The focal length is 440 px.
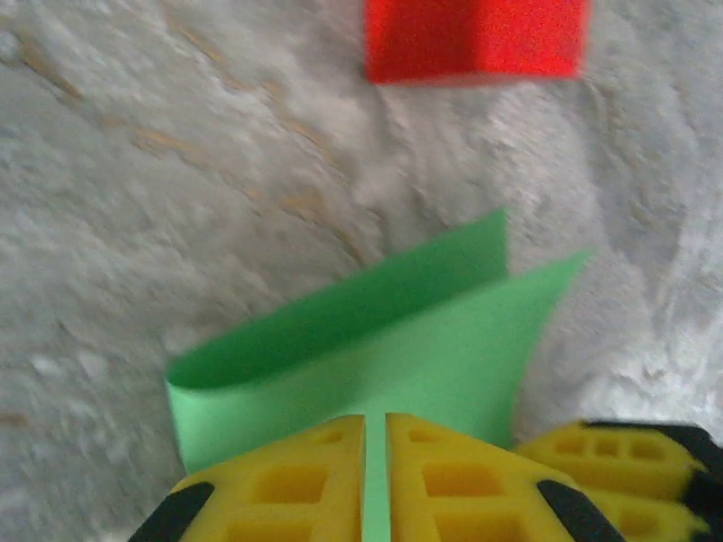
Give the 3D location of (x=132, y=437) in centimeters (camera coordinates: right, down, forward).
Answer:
(-4.2, 3.0, 7.8)

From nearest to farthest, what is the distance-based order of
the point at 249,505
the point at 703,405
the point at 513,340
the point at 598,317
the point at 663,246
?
the point at 249,505
the point at 513,340
the point at 598,317
the point at 663,246
the point at 703,405

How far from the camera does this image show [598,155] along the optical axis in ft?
0.497

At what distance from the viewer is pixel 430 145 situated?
0.104m

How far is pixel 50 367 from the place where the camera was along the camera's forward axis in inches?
2.67

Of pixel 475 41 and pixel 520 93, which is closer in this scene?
pixel 475 41

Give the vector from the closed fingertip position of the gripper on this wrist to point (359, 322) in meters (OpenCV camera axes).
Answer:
(-0.003, -0.023, 0.012)

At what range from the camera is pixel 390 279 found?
0.106 m

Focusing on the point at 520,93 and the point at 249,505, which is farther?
the point at 520,93

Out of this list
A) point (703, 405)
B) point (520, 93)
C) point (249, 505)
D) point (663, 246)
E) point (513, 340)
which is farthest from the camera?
point (703, 405)

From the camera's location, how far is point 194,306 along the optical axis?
7.9 cm

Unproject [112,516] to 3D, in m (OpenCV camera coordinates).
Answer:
(-0.046, 0.044, 0.079)

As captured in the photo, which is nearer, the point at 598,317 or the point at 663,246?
the point at 598,317

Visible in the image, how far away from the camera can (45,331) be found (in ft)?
0.217

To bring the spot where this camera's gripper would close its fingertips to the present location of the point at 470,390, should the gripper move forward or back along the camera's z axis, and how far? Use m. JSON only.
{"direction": "forward", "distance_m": 0.047}

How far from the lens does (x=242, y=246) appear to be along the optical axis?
8.2cm

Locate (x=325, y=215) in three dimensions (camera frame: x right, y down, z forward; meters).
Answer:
(-0.008, -0.012, 0.091)

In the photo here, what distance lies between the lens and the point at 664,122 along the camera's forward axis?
17.7 centimetres

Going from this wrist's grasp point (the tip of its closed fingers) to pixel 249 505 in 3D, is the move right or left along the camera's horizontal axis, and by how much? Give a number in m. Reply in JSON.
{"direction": "left", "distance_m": 0.017}

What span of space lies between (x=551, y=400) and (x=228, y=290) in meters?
0.146

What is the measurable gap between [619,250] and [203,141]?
170 millimetres

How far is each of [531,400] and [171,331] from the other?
0.136 metres

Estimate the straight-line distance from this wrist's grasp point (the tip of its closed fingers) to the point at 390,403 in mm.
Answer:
26

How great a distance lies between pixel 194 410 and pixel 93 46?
6.2cm

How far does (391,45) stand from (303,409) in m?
0.079

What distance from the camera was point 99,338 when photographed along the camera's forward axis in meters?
0.071

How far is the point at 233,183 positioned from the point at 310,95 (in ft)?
0.073
